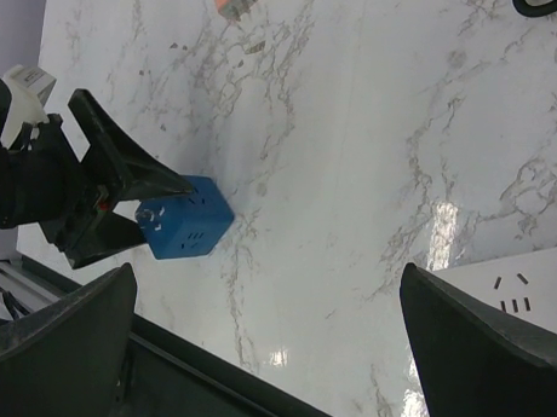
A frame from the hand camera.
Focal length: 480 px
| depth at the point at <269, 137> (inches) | 17.0 |
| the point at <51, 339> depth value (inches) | 3.7 |
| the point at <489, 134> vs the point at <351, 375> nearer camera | point at <489, 134> |
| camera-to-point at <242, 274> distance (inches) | 17.5 |
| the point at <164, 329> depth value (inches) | 20.3 |
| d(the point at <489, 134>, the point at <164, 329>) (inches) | 14.9 |
